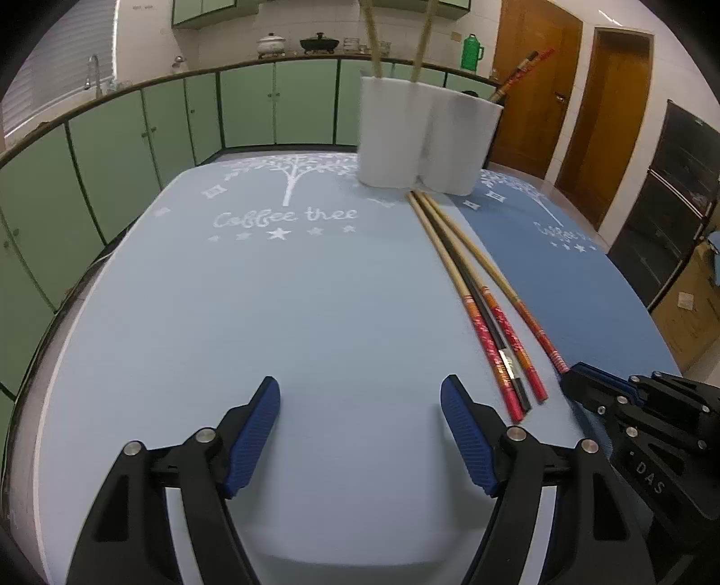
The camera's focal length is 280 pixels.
As seen in the photo, which lies farther from the camera: the spot at pixel (174, 173) or the spot at pixel (591, 299)?
The spot at pixel (174, 173) is the farther one.
As seen in the photo, which lies farther from the camera: the spot at pixel (375, 363) or the spot at pixel (401, 479)?
The spot at pixel (375, 363) is the farther one.
As seen in the photo, which lies farther from the camera: the spot at pixel (543, 286) or the spot at pixel (502, 468)?
The spot at pixel (543, 286) is the farther one.
Can you tell how far the spot at pixel (408, 156) is from the camera? (Unit: cm)
About 25.5 centimetres from the camera.
